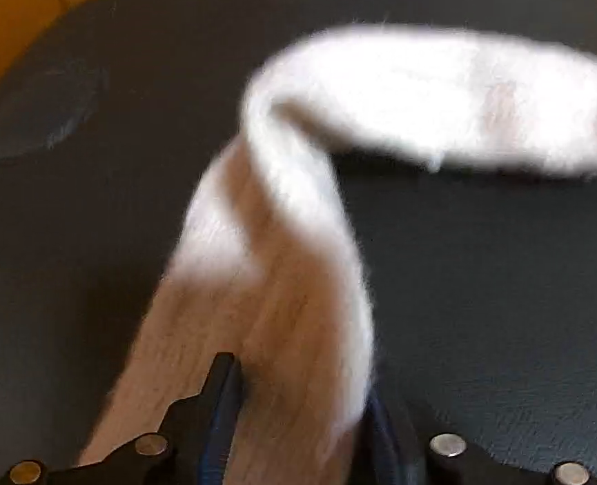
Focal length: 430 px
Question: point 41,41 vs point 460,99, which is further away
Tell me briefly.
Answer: Seen from the camera, of point 41,41 and point 460,99 the further one is point 41,41.

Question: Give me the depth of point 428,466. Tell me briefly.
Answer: The range from the camera to point 428,466 is 7.5 cm.

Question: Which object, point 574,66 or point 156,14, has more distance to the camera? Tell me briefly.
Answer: Between point 574,66 and point 156,14, the greater distance from the camera belongs to point 156,14.

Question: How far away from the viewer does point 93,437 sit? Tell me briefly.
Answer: Seen from the camera, point 93,437 lies at a depth of 13.6 cm.

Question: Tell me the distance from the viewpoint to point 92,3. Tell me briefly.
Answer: Point 92,3 sits 40.8 cm from the camera.

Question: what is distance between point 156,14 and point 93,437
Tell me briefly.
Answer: A straight line from point 156,14 to point 93,437 would be 34.4 cm long.

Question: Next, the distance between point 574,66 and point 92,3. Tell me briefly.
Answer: The straight-line distance between point 574,66 and point 92,3 is 49.7 cm.

